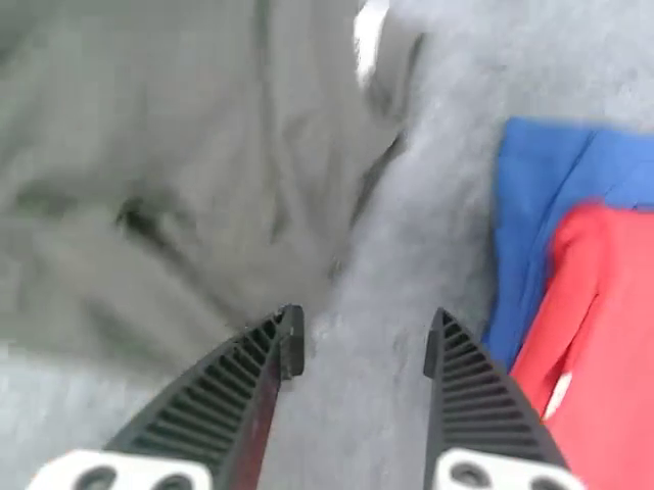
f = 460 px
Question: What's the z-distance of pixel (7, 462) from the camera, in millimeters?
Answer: Close to 210 mm.

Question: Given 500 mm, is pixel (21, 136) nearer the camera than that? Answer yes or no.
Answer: Yes.

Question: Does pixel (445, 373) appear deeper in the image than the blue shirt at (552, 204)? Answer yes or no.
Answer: No.

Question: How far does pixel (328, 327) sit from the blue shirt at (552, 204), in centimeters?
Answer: approx 12.6 cm

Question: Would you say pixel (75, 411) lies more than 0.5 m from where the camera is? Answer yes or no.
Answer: No.

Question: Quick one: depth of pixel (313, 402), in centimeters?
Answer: Pixel (313, 402) sits about 23.4 cm away.

